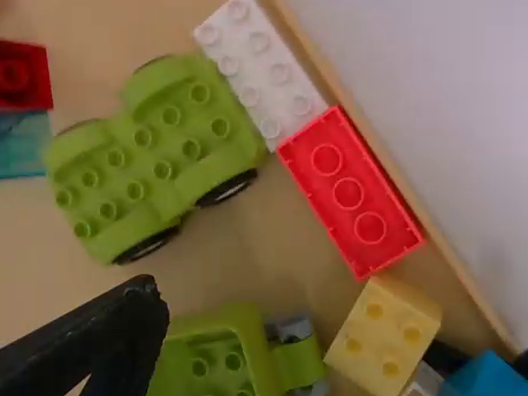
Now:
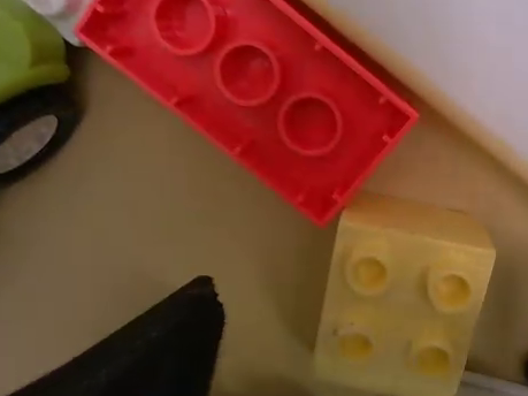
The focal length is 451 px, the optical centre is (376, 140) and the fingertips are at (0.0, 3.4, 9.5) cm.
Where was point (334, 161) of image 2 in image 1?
[376, 250]
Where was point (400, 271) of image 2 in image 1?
[389, 315]
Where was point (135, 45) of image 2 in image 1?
[299, 162]
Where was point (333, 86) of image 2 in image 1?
[387, 214]
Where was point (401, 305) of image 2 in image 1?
[384, 332]
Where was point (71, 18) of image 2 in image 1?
[275, 141]
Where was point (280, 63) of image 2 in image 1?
[364, 195]
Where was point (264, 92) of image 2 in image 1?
[352, 205]
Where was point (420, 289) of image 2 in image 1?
[396, 328]
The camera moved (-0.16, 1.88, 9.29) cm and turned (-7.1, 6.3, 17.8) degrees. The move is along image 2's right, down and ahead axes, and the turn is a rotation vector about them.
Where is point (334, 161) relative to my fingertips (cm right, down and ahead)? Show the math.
Match in image 1: (376, 250)
Lens distortion: small
With the camera's turn undone = (376, 250) rotated by (7.1, -6.3, -17.8) degrees = (352, 196)
Parallax in y = 196 - 161 = 35 px
Pixels from centre = 196 - 140 = 56 px
Depth = (focal length * move down - pixels from centre * move ahead) / parallax = (451 * 1.88 - 56 * 9.29) / 35 = (847.88 - 520.24) / 35 = 327.64 / 35 = 9.4 cm
Right of the camera = (x - centre x) * depth / focal length = (334 - 376) * 9.4 / 451 = -0.9 cm
Down from the camera = (y - centre y) * depth / focal length = (161 - 140) * 9.4 / 451 = 0.4 cm
From the fingertips = (right, down, depth) - fingertips = (-0.9, 0.4, 9.4) - (0.0, 3.4, 9.5) = (-0.9, -3.0, -0.1) cm
Between the fingers? no
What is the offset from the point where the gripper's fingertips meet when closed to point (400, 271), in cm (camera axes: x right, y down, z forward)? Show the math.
Match in image 1: (389, 315)
Lens distortion: small, but the point shifts too little to triangulate reliably
Depth by eye ~ 9.2 cm
Right of the camera = (x - centre x) * depth / focal length = (400 - 376) * 9.2 / 451 = 0.5 cm
Down from the camera = (y - centre y) * depth / focal length = (271 - 140) * 9.2 / 451 = 2.7 cm
From the fingertips = (right, down, depth) - fingertips = (0.5, 2.7, 9.2) - (0.0, 3.4, 9.5) = (0.5, -0.7, -0.3) cm
Between the fingers? yes
